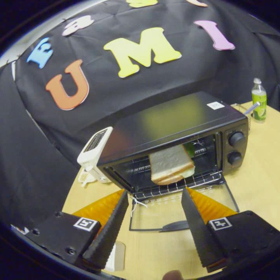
Operator: I want to know how far the toaster oven at x=175, y=132 is from the camera.
A) 46 centimetres
B) 23 centimetres
C) 91 centimetres
Robot: B
Operator: Let me know the depth of the spot at pixel x=100, y=214.
A) 4 centimetres
B) 9 centimetres
Robot: B
Operator: How far is the spot at pixel x=140, y=82 from me, looking through this camera?
A) 57 centimetres
B) 31 centimetres
Robot: A
